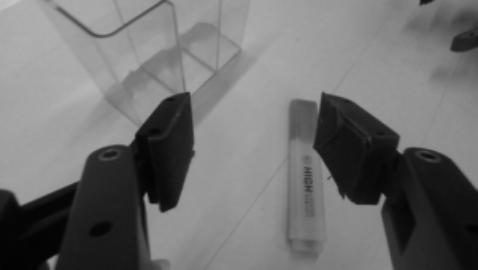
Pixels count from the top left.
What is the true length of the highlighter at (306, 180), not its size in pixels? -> My estimate is 12 cm.
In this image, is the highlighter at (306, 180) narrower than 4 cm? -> Yes
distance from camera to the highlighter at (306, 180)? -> Looks like 18 cm.
